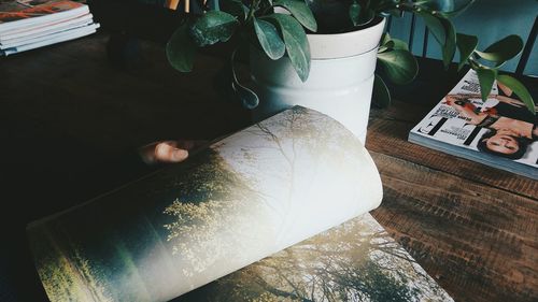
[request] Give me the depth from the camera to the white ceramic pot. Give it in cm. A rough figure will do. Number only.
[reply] 67
